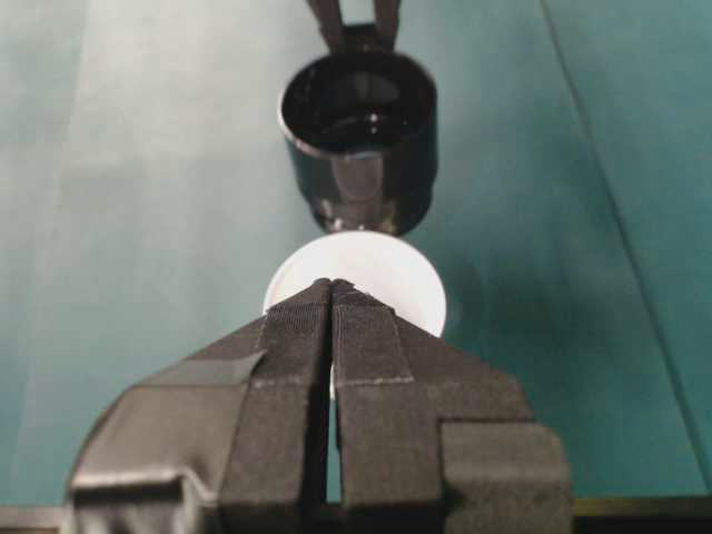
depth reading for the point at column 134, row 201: 45 cm
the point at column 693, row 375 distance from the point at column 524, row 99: 20 cm
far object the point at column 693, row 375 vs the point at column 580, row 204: the point at column 580, row 204
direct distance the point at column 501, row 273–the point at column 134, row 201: 23 cm
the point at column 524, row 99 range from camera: 46 cm
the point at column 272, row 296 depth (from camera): 33 cm
